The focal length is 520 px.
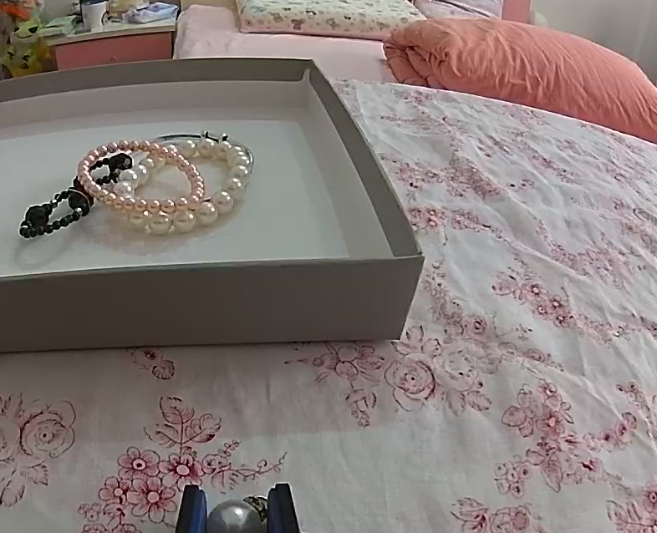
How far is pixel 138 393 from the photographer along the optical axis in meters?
0.142

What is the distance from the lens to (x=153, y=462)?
0.411 ft

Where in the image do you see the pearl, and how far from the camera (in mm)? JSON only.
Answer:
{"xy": [235, 525], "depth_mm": 107}

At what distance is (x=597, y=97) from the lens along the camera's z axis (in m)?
1.052

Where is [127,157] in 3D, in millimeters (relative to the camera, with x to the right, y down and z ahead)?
(-91, -54, 226)

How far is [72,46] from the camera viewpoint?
1619 millimetres

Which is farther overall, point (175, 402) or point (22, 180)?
point (22, 180)

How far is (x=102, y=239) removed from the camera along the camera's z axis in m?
0.196

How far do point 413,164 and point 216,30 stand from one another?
1567 millimetres

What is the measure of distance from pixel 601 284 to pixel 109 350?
21.3 centimetres

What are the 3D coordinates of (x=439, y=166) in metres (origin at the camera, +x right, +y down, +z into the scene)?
(0.063, -0.058, 0.286)

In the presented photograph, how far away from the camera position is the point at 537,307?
0.201 metres

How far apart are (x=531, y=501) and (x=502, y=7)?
2.342m

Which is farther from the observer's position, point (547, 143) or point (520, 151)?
point (547, 143)

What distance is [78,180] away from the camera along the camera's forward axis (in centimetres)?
21.1

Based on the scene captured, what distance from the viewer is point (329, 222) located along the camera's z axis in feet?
0.724

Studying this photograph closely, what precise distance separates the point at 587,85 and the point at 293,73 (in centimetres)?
102.5
